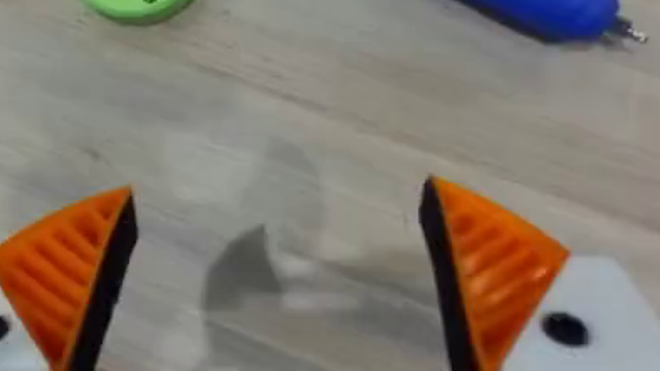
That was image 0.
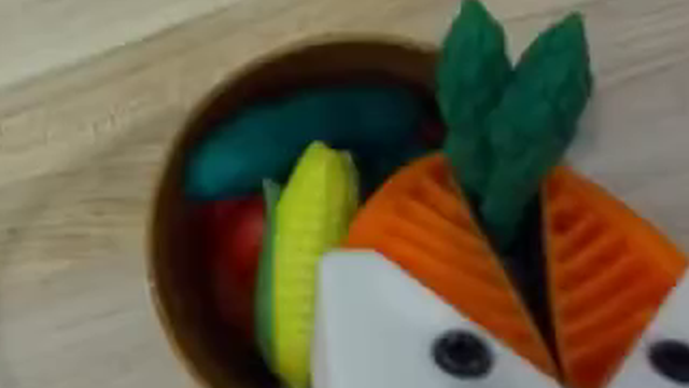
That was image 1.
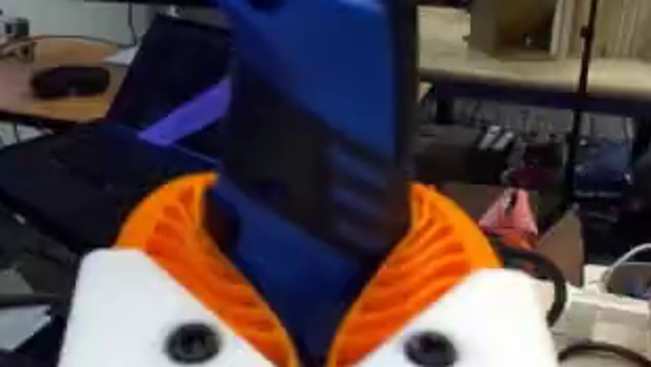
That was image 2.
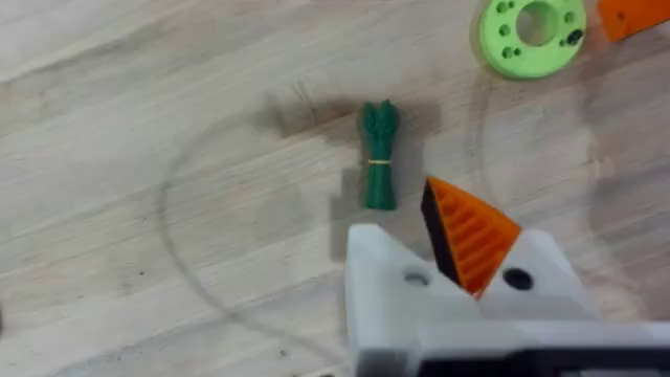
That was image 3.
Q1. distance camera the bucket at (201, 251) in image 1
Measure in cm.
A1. approx. 29.4 cm

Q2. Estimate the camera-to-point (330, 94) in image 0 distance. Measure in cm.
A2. approx. 39.7 cm

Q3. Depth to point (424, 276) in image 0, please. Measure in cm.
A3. approx. 38.7 cm

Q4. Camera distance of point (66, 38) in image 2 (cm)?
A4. approx. 193.3 cm

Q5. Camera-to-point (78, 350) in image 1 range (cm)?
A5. approx. 35.1 cm

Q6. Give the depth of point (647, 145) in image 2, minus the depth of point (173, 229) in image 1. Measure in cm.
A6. 241.5 cm

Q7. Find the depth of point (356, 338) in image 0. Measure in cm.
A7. approx. 38.3 cm

